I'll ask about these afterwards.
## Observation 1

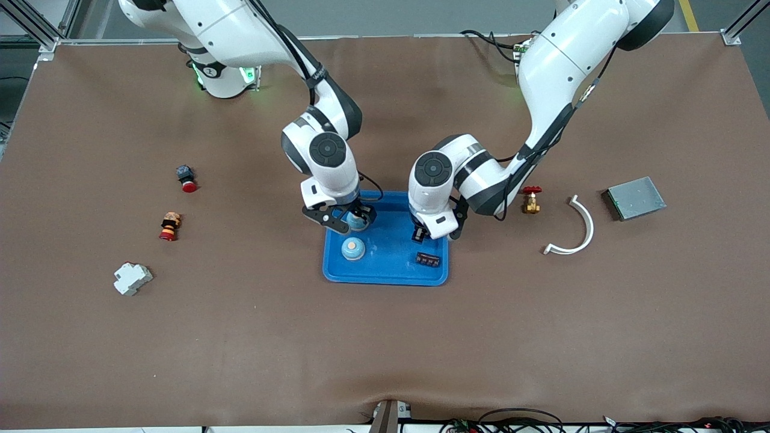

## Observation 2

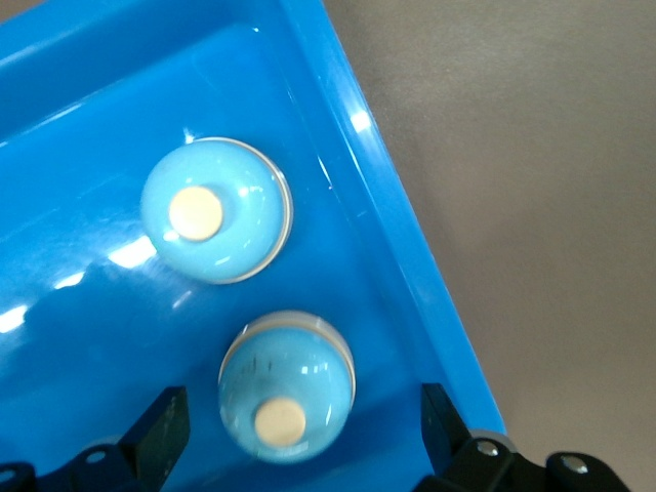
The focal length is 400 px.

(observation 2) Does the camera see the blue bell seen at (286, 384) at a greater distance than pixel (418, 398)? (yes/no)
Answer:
no
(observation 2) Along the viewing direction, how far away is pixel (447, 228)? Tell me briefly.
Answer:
Looks like 189 millimetres.
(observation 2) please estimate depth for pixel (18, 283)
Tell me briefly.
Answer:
Pixel (18, 283) sits about 190 millimetres away.
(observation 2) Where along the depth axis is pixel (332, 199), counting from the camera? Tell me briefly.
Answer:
The depth is 186 millimetres.
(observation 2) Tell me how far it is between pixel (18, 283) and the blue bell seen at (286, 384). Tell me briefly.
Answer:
roughly 143 millimetres
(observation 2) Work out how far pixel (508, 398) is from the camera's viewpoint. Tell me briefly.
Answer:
Its depth is about 200 millimetres.
